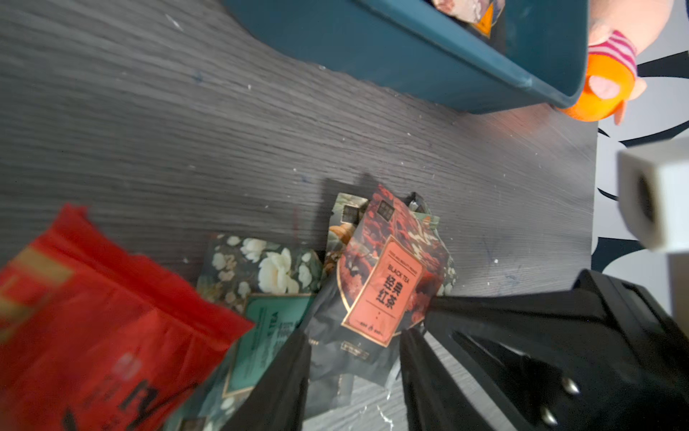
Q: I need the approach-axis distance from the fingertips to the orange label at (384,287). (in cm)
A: about 3.3 cm
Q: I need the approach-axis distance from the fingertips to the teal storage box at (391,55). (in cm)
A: about 5.2 cm
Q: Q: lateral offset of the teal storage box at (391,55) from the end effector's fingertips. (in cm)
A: 1.7 cm to the right
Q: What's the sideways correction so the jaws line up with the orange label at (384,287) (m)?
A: 0.019 m to the right
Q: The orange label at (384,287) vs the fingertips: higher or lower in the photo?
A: higher
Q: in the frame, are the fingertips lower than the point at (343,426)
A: no
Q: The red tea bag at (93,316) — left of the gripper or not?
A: yes
